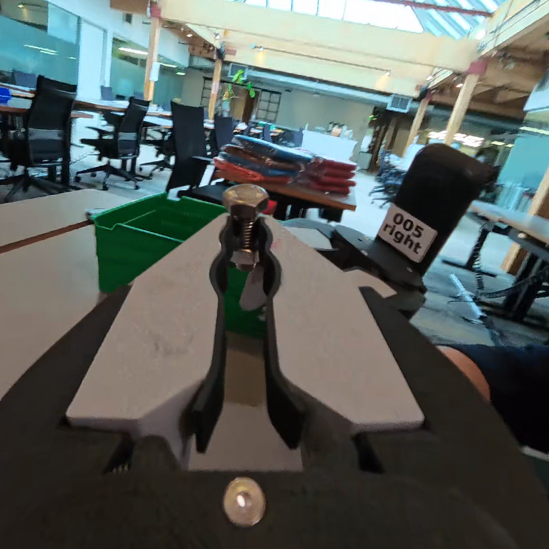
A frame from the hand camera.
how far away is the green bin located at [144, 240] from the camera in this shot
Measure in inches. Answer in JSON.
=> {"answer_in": 16.0}
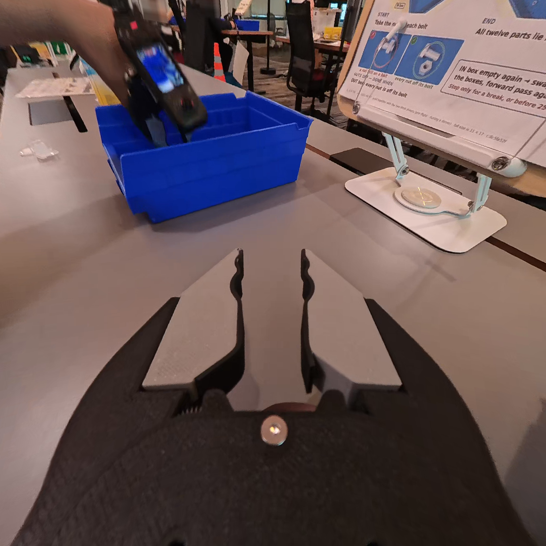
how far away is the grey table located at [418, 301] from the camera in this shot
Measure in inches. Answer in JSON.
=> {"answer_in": 10.3}
